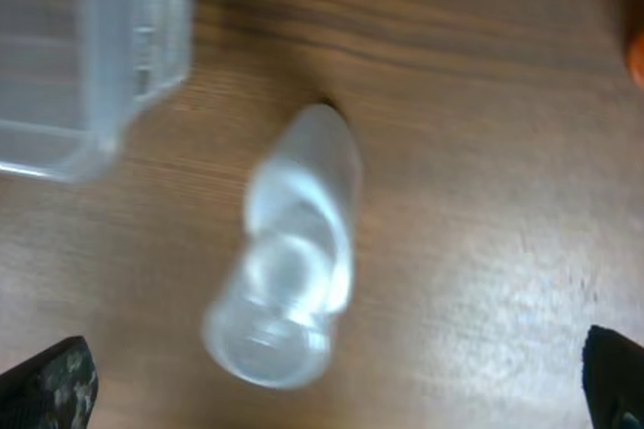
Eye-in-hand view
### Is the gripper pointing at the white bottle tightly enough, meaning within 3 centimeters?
Yes.

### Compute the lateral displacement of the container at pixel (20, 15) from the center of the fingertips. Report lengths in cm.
15.0 centimeters to the left.

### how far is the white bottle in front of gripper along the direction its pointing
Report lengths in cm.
Around 3.2 centimeters.

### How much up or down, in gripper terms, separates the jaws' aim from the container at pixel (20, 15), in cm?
4.9 centimeters up.

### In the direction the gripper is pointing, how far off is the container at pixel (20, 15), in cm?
Around 18.0 centimeters.

